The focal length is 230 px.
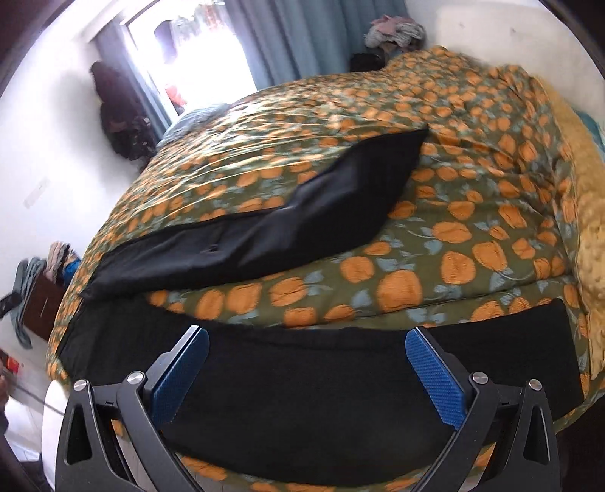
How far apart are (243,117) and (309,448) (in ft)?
3.188

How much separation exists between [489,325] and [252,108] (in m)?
1.060

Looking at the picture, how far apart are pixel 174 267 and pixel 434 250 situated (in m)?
0.319

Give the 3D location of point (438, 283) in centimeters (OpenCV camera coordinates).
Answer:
(12.1, 2.1, 18.9)

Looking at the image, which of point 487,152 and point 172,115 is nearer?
point 487,152

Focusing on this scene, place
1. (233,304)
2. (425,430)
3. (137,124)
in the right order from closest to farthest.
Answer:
(425,430) → (233,304) → (137,124)

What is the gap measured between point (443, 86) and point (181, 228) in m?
0.834

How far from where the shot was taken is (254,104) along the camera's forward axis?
888 mm

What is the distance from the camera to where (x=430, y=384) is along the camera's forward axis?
0.081 metres

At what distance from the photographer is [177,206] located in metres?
0.429

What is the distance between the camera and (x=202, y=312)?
241 mm

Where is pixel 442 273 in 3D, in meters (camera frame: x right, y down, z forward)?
(0.127, 0.013, 0.192)

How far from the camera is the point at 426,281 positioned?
0.637 ft

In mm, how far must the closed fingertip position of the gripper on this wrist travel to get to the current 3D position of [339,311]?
80

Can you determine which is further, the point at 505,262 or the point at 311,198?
the point at 311,198

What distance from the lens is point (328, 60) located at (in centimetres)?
148.8

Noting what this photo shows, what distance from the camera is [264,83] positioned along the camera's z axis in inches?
69.22

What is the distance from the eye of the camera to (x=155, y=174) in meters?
0.675

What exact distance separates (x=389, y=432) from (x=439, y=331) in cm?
9.0

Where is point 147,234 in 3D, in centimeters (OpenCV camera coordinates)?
(-33.2, -5.5, 40.2)

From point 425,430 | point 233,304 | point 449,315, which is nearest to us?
point 425,430

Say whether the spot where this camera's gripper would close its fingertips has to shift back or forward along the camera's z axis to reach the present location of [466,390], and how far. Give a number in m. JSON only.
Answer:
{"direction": "back", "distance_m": 0.072}

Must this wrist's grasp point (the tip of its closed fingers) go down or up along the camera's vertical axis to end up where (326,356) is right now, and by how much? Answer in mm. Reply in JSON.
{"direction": "down", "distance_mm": 42}

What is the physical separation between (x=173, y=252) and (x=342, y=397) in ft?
1.006

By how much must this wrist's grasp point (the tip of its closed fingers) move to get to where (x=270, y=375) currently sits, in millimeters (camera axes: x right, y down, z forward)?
(-31, 61, 50)

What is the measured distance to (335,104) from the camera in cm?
60.7
